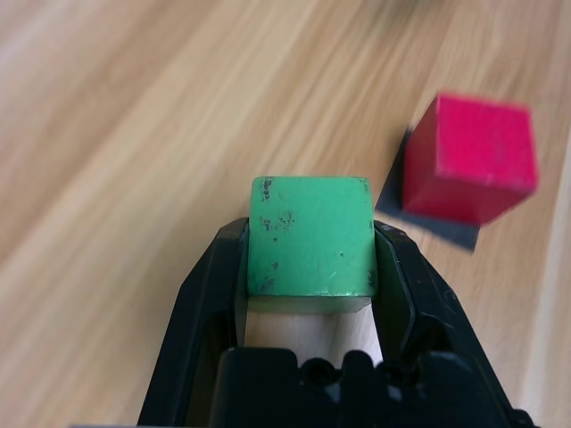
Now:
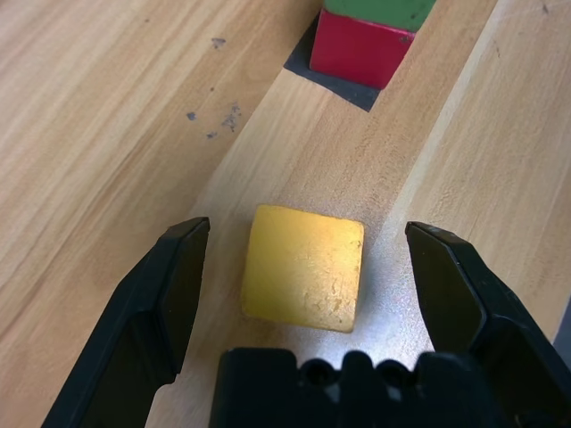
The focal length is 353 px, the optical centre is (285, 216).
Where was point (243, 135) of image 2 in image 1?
hidden
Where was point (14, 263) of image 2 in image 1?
out of view
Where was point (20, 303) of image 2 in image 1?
out of view
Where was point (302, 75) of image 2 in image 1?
[396, 216]
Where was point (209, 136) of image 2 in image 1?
hidden
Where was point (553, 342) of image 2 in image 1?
out of view
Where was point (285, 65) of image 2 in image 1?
[376, 208]
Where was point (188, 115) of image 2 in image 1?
hidden
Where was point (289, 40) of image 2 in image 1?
[375, 181]
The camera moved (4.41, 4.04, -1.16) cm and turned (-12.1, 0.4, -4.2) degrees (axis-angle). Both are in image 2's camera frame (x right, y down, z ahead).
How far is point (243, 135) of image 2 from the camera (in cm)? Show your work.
Same point in image 1: hidden, so can't triangulate
Depth ≈ 16.8 cm
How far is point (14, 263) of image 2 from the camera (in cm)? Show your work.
Same point in image 1: out of view, so can't triangulate
Depth ≈ 15.0 cm
